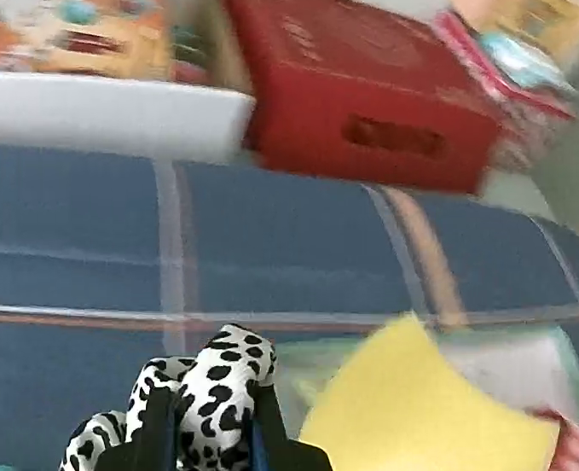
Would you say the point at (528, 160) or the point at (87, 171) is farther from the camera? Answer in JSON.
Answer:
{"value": "point at (528, 160)"}
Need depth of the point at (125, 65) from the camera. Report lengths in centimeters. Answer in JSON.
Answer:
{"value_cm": 45.6}
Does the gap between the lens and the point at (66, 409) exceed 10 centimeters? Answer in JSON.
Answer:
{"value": true}
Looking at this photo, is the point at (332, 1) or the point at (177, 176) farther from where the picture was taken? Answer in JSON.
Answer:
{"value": "point at (332, 1)"}
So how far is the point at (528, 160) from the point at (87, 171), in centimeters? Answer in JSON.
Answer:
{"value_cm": 70.6}
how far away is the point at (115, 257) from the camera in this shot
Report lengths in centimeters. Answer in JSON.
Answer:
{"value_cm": 33.8}
